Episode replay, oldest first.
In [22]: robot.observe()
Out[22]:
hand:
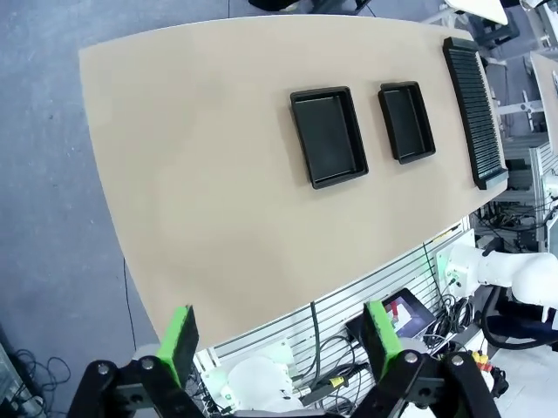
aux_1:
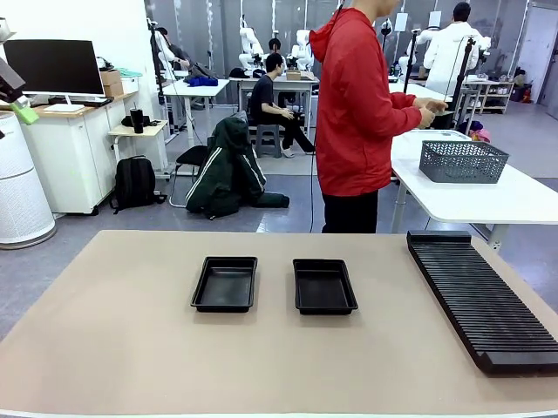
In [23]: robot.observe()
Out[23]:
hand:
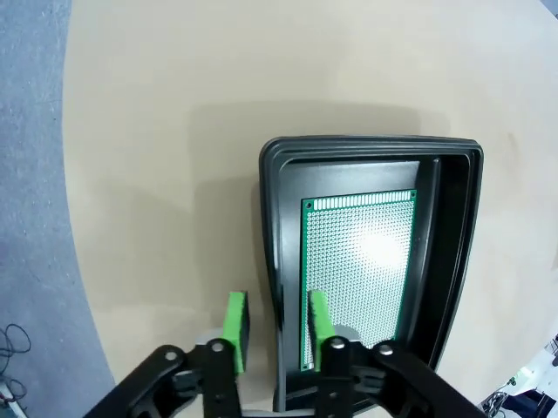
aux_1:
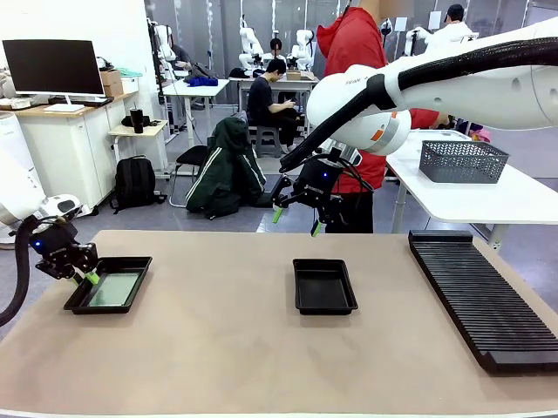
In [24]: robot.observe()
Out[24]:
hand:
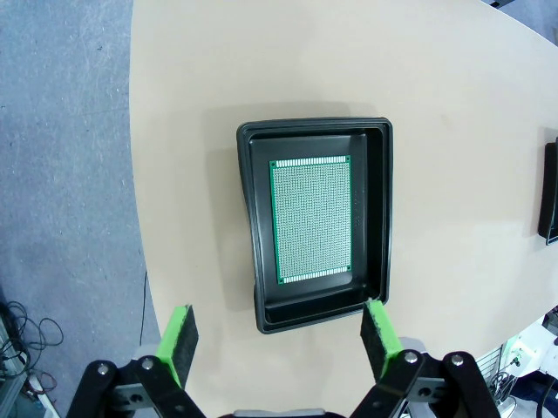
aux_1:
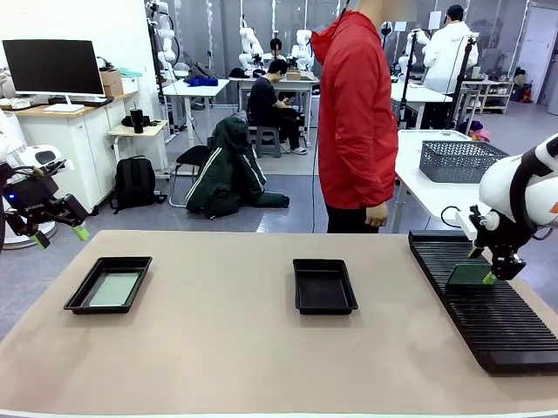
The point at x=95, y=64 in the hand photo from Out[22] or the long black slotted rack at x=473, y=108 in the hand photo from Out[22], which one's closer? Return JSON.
{"value": "point at x=95, y=64 in the hand photo from Out[22]"}

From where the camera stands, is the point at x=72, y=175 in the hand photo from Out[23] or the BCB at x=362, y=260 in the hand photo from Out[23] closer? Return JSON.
{"value": "point at x=72, y=175 in the hand photo from Out[23]"}

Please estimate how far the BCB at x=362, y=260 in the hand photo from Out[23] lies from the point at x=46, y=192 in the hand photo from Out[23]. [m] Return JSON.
{"value_m": 1.067}

